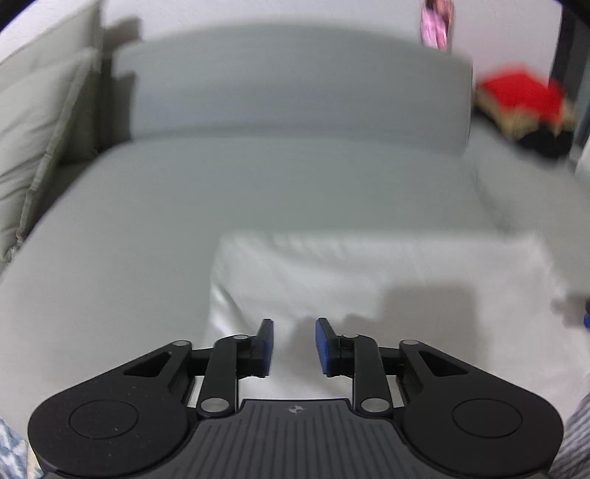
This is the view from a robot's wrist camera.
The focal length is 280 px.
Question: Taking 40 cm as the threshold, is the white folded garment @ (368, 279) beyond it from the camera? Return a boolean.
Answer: False

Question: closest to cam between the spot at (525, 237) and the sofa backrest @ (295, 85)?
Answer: spot at (525, 237)

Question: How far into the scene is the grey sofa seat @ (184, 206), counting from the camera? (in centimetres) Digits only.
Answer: 33.8

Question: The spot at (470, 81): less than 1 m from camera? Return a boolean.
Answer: True

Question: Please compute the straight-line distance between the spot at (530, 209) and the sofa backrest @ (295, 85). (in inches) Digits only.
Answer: 19.2

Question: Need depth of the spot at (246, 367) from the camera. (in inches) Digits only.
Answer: 3.7

